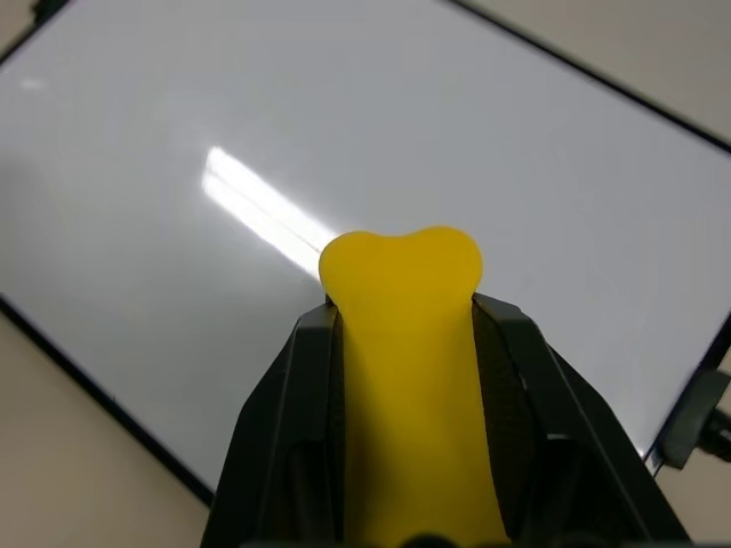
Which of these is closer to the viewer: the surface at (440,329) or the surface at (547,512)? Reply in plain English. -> It's the surface at (547,512).
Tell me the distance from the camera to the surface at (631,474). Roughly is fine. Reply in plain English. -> It's about 0.06 m away.
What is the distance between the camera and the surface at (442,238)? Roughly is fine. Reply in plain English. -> Its depth is about 0.11 m.
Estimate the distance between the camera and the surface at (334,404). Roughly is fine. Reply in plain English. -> It's about 0.07 m away.
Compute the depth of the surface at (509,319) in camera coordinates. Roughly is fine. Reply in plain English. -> I'd say 0.08 m.
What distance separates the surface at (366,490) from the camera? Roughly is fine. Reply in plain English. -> 0.09 m from the camera.
